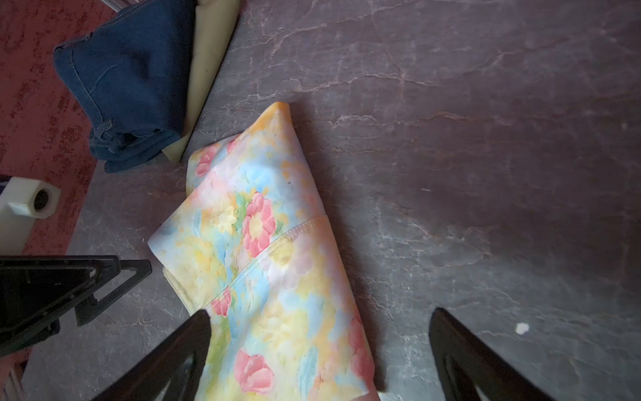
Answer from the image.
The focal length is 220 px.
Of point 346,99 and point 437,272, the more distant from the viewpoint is point 346,99.
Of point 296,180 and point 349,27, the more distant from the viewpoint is point 349,27.
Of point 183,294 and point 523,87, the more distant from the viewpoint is point 183,294.
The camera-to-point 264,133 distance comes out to 210 millimeters.
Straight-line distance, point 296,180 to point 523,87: 179 millimeters.
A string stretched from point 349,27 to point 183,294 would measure 318 millimeters.
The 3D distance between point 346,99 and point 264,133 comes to 86 millimeters.
